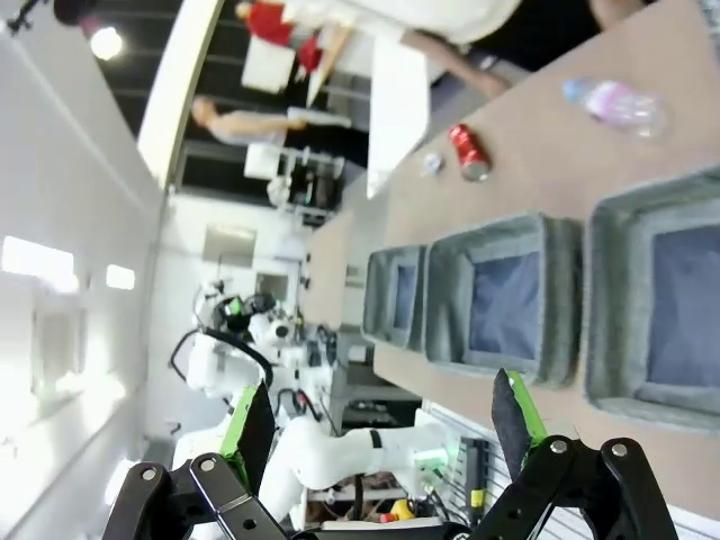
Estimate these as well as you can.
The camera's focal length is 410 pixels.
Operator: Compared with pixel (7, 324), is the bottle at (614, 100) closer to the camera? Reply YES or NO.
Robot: YES
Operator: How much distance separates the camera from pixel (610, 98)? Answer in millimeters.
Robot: Estimated at 387 millimeters.
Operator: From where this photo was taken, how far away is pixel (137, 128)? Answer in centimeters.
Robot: Roughly 456.4 centimeters from the viewpoint.
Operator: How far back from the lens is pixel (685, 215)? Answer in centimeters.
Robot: 32.5 centimeters, roughly.
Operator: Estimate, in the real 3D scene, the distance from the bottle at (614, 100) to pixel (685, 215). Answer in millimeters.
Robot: Somewhere around 159 millimeters.
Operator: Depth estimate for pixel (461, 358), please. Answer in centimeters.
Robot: Maybe 70.6 centimeters.
